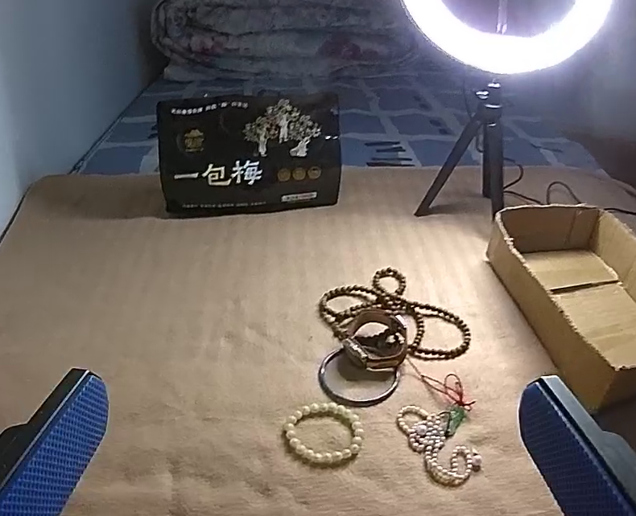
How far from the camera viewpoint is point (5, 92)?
56.6 centimetres

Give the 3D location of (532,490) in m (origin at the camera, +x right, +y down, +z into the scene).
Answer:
(0.162, 0.178, 0.321)

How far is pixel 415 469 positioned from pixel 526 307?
215 mm

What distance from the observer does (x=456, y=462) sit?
1.145 feet

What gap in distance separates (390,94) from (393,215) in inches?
24.13

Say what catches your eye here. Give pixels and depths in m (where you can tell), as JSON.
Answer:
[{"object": "metal bangle", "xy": [358, 382]}, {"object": "black snack bag", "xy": [252, 155], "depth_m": 0.616}, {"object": "watch", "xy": [373, 344], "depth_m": 0.455}, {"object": "cream bead bracelet", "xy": [322, 433]}, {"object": "brown bead necklace", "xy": [416, 311]}, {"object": "folded quilt", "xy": [266, 17], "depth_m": 1.151}]

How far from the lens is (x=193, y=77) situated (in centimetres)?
120.6

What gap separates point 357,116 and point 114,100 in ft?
1.777

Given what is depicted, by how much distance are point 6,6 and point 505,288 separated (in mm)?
753

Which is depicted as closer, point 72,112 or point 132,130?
point 72,112

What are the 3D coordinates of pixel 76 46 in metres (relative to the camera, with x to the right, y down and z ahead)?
(-0.447, -0.390, 0.781)

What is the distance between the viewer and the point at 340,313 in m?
0.481

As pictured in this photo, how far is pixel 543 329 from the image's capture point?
1.449 feet

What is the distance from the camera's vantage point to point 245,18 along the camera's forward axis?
114.3 centimetres

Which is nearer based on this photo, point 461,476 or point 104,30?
point 461,476

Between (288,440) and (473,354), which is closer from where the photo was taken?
(288,440)

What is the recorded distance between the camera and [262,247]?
1.914 feet

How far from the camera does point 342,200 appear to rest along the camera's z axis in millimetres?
678
